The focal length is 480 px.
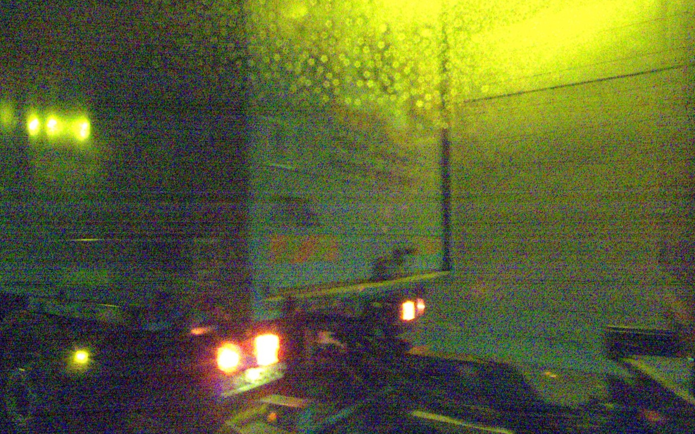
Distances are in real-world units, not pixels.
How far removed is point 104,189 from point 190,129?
29.0 inches

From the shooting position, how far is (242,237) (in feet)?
6.71

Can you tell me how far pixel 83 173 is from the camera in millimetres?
2711

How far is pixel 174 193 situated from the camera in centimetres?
231

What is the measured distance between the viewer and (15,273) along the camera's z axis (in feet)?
10.1

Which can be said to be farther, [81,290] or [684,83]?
[81,290]

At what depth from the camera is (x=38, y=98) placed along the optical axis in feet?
9.75

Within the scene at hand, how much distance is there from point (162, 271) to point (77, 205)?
0.86 m

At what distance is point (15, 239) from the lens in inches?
122

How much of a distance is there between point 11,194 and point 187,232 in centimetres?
178

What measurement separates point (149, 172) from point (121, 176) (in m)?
0.23

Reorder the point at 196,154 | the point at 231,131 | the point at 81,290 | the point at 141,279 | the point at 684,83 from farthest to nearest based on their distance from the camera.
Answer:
the point at 81,290 > the point at 141,279 > the point at 196,154 > the point at 231,131 > the point at 684,83

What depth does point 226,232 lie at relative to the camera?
2085 millimetres

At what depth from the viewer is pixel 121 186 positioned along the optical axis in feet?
8.29

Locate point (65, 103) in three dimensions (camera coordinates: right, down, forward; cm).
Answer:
(-167, -64, 284)

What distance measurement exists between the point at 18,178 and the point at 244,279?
207 cm

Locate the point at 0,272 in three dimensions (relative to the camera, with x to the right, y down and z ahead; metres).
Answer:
(-2.36, 0.37, 3.20)

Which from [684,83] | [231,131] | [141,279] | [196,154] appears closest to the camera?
[684,83]

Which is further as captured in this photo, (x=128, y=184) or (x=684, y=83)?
(x=128, y=184)

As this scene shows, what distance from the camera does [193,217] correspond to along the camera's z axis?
87.5 inches

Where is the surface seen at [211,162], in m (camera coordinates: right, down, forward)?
(-0.62, -0.24, 2.17)

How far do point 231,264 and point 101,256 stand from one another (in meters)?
0.99

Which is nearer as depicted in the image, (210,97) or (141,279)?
(210,97)
